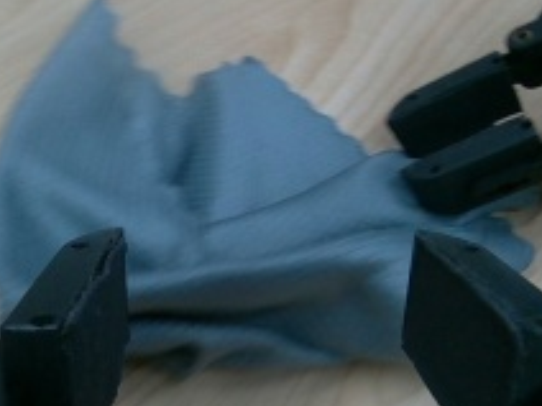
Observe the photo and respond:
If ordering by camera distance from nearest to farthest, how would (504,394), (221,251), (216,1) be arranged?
(504,394)
(221,251)
(216,1)

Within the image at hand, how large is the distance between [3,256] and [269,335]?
83 millimetres

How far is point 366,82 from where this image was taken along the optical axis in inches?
9.21

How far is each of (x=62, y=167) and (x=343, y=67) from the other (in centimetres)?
12.8

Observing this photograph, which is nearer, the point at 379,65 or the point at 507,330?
the point at 507,330

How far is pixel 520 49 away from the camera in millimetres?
185

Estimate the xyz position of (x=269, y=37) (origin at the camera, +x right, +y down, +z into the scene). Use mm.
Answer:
(-1, -71, 246)

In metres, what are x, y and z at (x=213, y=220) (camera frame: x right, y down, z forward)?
(-0.018, 0.006, 0.165)

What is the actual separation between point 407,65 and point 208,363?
15.6cm

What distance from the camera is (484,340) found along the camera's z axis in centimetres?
7.5

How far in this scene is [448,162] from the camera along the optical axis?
177mm

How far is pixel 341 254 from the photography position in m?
0.127

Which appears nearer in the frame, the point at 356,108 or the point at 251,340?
the point at 251,340

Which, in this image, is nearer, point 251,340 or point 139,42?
point 251,340

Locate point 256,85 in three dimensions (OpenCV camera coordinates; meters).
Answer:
(-0.006, -0.044, 0.216)

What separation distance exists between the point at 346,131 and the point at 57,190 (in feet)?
0.359

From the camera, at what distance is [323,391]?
153 millimetres

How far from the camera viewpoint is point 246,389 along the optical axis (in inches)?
5.91

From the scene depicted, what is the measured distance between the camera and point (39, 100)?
17.1 centimetres

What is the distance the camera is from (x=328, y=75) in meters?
0.234

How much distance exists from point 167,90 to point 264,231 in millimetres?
92

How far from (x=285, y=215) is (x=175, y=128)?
2.36 inches

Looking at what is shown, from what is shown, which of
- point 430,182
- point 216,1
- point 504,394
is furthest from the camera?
point 216,1
